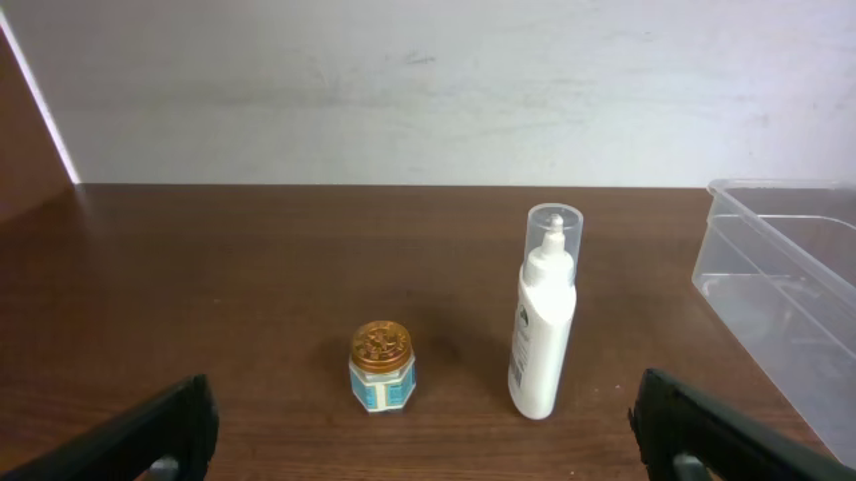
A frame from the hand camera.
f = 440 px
**Which half, top or bottom, does the container seen at column 773, row 275 occupy after the frame is given a three-quarter turn anticlockwise?**
bottom

**Would rotating the camera to the right push the container seen at column 773, row 275 further from the centre of view?**
no

